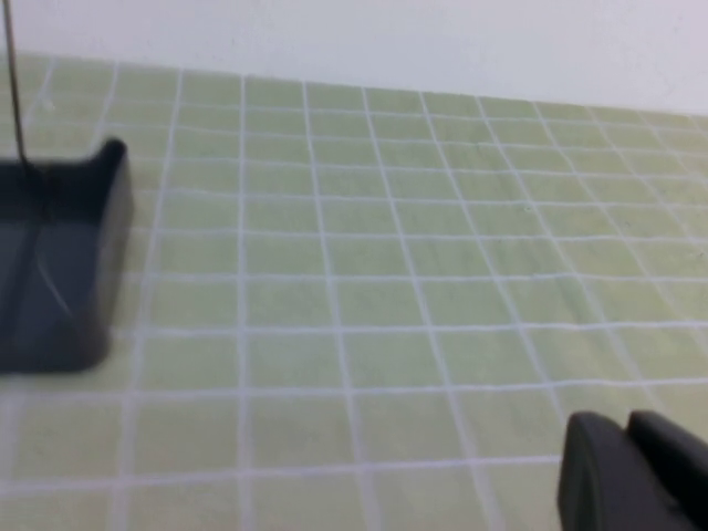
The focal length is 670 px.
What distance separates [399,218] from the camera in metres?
0.472

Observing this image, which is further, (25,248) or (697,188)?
(697,188)

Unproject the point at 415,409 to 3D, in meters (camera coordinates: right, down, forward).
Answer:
(0.032, 0.066, 0.341)

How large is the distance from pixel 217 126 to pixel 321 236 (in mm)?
154

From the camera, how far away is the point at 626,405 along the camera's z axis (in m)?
0.363

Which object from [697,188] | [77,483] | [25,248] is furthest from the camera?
[697,188]

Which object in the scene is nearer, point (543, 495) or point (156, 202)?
point (543, 495)

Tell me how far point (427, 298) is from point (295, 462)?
0.471ft

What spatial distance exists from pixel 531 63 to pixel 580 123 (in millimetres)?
73

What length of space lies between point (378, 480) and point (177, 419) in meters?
0.099

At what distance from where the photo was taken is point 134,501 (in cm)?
28.6

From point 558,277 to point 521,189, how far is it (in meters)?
0.107

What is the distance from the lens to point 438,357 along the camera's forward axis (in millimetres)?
372

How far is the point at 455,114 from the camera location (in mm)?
614

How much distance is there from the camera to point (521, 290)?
0.427 m

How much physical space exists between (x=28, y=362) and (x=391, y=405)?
177 mm

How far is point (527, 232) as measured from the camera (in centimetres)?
48.0

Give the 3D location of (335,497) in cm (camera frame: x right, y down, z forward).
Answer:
(-0.7, 9.6, 29.8)

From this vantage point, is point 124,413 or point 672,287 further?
point 672,287

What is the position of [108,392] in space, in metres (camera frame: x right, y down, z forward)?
(-0.117, 0.054, 0.326)

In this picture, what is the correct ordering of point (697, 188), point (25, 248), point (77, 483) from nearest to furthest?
point (77, 483) < point (25, 248) < point (697, 188)

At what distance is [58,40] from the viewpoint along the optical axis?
57.1 centimetres

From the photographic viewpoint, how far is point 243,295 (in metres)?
0.389
